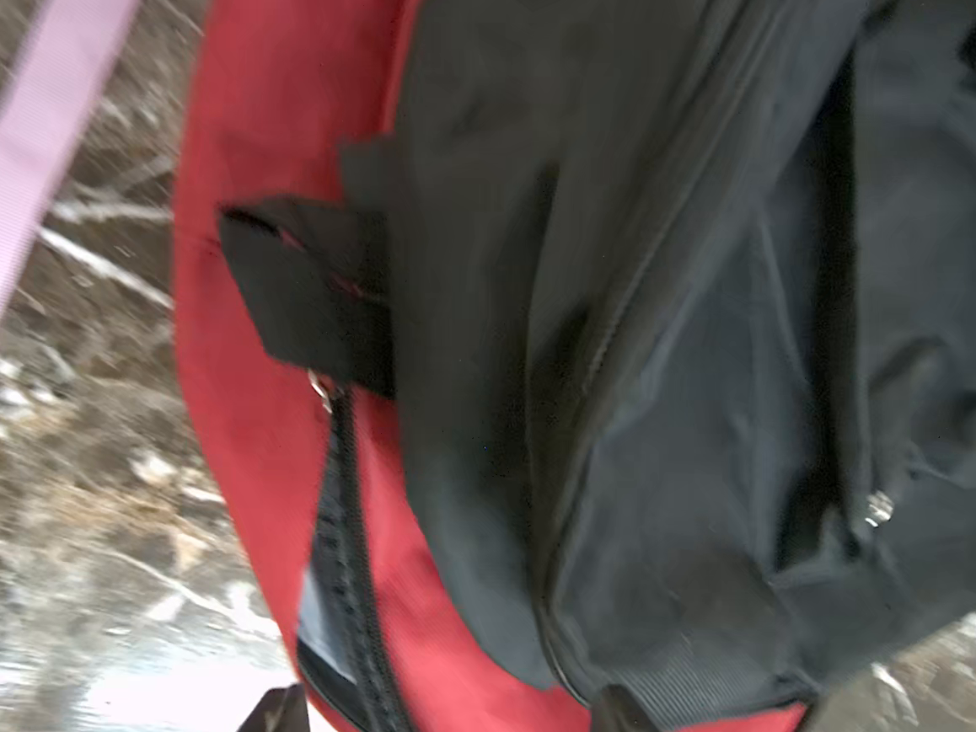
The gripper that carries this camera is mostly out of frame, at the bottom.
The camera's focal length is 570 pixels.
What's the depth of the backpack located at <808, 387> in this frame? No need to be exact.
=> 22 centimeters
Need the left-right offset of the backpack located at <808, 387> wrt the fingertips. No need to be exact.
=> Right by 14 centimeters
